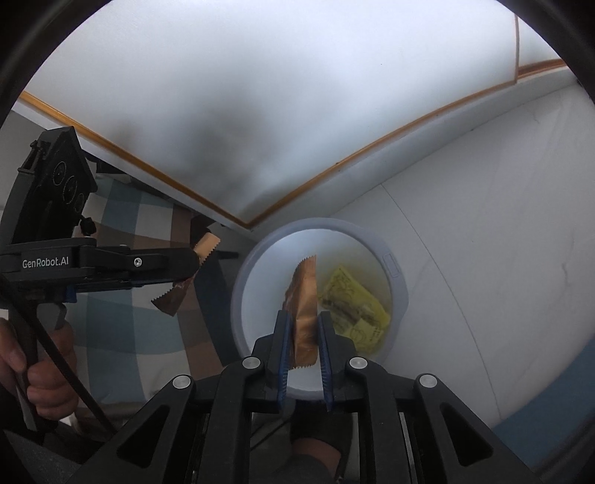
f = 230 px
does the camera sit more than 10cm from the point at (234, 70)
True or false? true
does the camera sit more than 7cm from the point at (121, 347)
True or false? true
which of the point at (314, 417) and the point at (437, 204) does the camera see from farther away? the point at (437, 204)
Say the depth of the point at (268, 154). 31.8cm
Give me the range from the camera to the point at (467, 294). 33.3cm
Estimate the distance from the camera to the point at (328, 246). 30.1cm
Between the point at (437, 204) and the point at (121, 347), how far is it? 56.0cm
